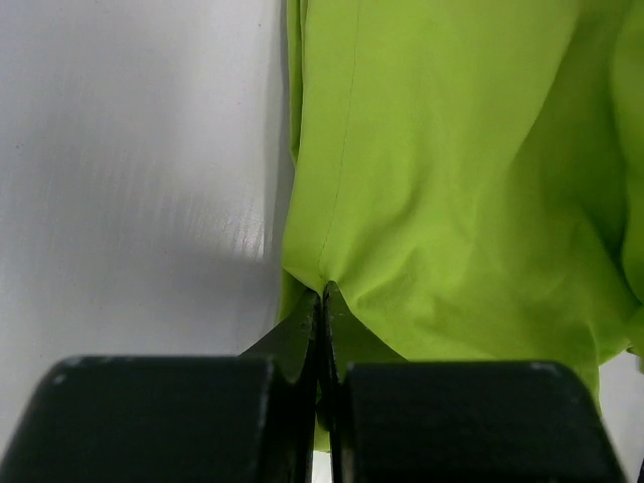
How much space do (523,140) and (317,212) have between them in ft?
0.362

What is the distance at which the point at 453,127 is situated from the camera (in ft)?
0.545

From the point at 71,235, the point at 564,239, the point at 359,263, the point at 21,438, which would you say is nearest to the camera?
the point at 21,438

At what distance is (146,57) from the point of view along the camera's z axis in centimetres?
11.2

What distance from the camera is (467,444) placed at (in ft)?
0.099

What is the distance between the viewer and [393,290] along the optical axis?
0.163 m

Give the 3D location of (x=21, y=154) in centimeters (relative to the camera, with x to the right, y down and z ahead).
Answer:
(-8.0, -2.4, 10.2)

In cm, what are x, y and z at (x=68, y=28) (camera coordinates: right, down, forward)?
(-6.8, -5.7, 10.3)

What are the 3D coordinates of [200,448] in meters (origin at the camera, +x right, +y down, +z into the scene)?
(-0.010, 0.016, 0.030)

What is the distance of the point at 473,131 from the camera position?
6.73 inches

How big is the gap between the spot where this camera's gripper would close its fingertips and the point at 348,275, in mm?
13

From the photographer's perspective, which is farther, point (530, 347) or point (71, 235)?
point (530, 347)

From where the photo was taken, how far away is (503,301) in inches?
7.55

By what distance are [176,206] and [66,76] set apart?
4.4cm

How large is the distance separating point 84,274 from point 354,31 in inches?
4.73

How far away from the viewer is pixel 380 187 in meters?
0.155

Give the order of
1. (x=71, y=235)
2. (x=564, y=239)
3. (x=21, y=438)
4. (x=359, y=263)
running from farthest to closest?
(x=564, y=239) → (x=359, y=263) → (x=71, y=235) → (x=21, y=438)

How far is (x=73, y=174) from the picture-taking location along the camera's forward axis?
0.108 metres

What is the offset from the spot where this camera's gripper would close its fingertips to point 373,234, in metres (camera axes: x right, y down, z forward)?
(0.021, -0.022, 0.006)

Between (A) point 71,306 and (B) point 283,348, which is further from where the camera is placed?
(A) point 71,306

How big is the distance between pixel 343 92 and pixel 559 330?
0.169m

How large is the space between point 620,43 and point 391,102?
12.3cm

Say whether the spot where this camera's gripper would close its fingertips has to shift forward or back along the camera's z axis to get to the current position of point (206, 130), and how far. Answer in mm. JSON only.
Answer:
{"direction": "back", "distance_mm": 26}

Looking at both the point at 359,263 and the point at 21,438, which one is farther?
the point at 359,263

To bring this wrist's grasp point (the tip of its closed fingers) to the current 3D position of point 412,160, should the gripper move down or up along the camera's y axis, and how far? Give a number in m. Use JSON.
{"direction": "up", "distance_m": 0.052}

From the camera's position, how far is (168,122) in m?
0.118

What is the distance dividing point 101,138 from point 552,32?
0.192 m
